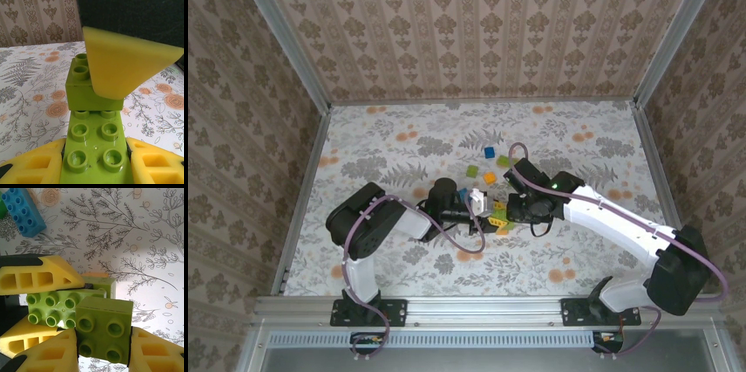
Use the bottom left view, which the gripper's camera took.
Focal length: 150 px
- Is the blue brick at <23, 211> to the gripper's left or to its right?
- left
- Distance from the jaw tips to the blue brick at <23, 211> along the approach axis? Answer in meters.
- ~0.152 meters
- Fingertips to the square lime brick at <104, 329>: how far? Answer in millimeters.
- ~16 millimeters
